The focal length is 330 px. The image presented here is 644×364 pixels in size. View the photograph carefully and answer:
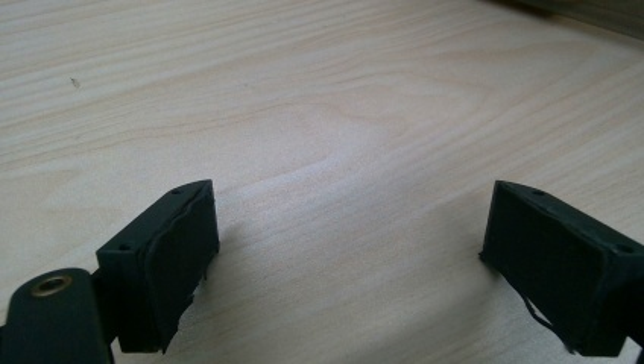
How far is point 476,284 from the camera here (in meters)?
0.10

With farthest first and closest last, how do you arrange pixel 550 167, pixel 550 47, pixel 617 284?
pixel 550 47, pixel 550 167, pixel 617 284

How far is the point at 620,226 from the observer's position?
0.338 feet

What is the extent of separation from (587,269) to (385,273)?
0.05m

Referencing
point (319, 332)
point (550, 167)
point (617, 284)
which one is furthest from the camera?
point (550, 167)

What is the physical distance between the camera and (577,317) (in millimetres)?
63

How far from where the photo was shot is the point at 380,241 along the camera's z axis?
0.10 metres

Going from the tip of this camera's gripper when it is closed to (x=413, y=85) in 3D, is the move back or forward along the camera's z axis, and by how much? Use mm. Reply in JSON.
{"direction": "forward", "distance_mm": 19}

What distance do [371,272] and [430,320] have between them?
2.0 cm

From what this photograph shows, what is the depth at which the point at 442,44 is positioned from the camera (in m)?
0.14

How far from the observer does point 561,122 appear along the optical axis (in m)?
0.12

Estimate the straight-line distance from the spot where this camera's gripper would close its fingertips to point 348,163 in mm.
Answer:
13

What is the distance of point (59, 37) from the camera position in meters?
0.15

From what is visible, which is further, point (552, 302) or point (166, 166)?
point (166, 166)

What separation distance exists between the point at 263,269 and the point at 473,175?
0.250 ft

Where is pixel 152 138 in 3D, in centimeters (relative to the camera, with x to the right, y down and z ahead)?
(-6.1, -1.6, 12.0)

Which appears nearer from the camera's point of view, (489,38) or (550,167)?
(550,167)

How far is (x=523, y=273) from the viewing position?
0.248 feet

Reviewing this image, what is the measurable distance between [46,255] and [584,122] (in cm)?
19.0

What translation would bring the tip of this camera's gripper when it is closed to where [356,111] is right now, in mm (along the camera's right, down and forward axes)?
(3, -33, 13)

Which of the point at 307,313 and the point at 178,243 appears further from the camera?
the point at 307,313

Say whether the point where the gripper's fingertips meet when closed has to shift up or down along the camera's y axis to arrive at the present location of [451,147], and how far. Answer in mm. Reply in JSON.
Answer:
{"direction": "up", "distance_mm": 19}

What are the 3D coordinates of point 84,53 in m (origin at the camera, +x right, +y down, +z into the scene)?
(-0.102, -0.055, 0.141)

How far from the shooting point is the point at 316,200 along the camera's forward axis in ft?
0.35

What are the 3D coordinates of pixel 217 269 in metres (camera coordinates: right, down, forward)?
(-0.030, 0.026, 0.098)

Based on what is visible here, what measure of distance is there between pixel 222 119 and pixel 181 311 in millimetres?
75

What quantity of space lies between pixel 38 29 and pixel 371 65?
0.498 ft
